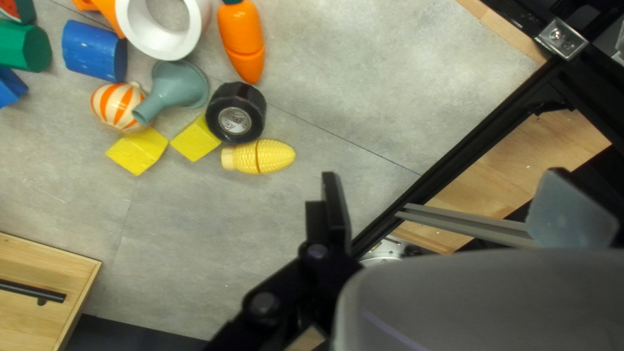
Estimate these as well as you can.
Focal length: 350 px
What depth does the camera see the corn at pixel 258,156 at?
~36.2 centimeters.
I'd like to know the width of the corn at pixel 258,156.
~3.6 centimeters.
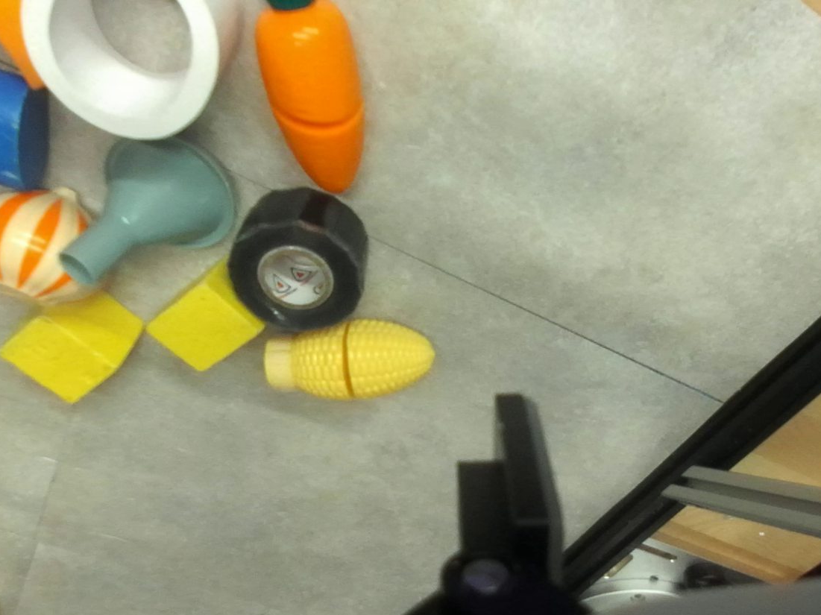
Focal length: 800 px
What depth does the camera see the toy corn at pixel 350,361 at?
~36.7 centimeters.
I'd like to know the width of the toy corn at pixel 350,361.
~3.7 centimeters.
